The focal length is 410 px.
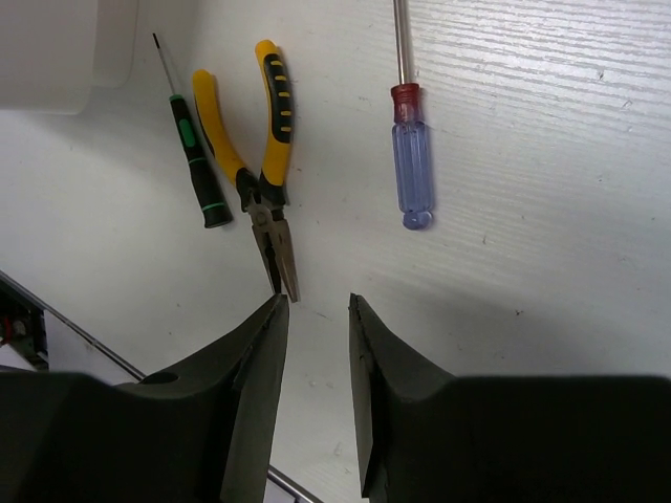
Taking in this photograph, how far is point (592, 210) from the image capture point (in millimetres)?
183

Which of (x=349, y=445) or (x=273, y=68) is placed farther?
(x=349, y=445)

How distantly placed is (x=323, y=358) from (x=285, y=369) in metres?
0.038

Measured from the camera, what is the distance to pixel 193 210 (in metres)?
0.319

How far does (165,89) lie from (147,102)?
24mm

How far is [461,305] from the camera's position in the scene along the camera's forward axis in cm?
22.6

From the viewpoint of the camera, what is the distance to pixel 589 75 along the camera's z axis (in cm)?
17.3

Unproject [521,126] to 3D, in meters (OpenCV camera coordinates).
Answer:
(0.087, -0.061, 0.190)

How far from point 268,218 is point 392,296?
9.4 cm

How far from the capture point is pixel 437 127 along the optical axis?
21.0 centimetres

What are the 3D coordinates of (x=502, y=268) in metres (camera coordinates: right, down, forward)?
(0.086, 0.006, 0.210)

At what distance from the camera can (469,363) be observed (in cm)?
23.1

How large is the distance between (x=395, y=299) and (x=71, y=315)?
1.331 feet

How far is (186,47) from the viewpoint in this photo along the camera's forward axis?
284 mm

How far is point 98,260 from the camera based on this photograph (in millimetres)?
409

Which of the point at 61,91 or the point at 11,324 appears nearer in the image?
the point at 61,91

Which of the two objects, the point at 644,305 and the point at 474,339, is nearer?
the point at 644,305
